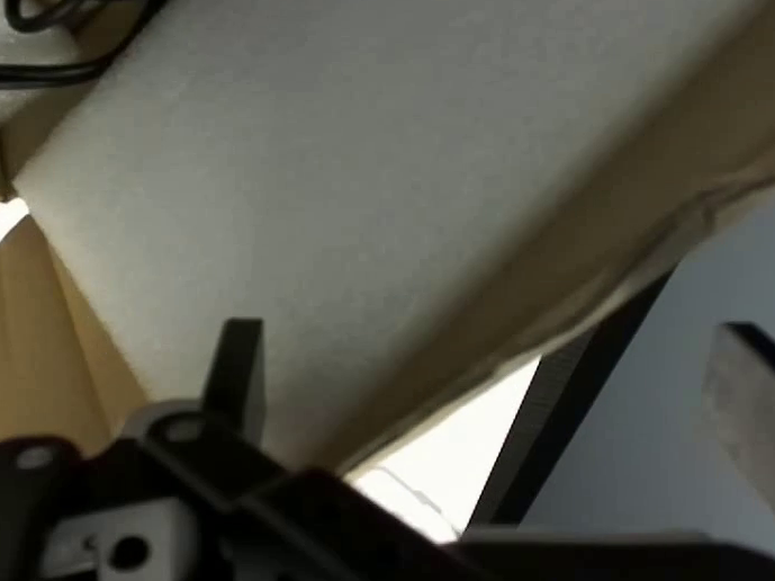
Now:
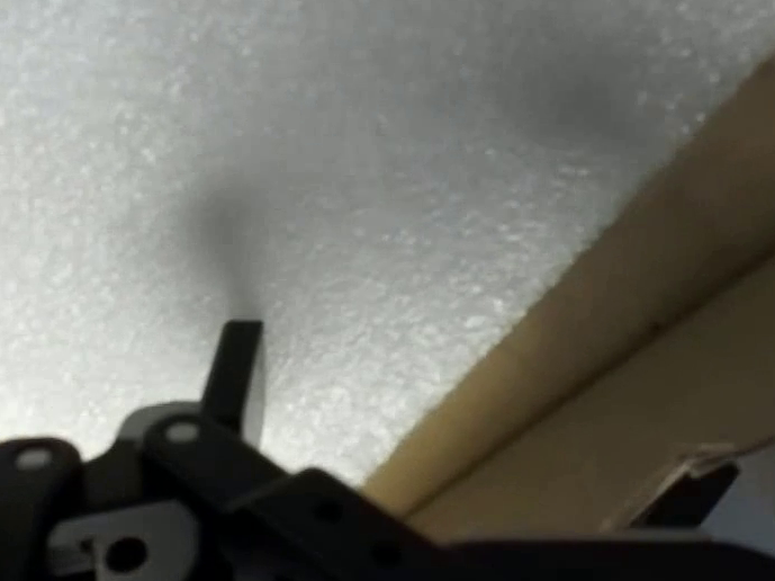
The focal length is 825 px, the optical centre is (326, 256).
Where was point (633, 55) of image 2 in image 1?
out of view
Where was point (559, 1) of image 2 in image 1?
out of view
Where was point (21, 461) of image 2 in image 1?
on the gripper
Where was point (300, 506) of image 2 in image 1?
on the gripper
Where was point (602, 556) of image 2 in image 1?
on the gripper
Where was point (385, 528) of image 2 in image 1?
on the gripper
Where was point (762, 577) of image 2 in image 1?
on the gripper
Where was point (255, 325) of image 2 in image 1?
on the gripper
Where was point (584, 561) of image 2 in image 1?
on the gripper
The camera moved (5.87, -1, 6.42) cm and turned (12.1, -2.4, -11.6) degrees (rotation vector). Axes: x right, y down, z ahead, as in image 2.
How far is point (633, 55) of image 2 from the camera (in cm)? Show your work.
In image 1: out of view, so can't triangulate
Depth ~ 14.7 cm
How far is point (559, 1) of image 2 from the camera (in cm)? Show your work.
In image 1: out of view, so can't triangulate
Depth ~ 14.3 cm
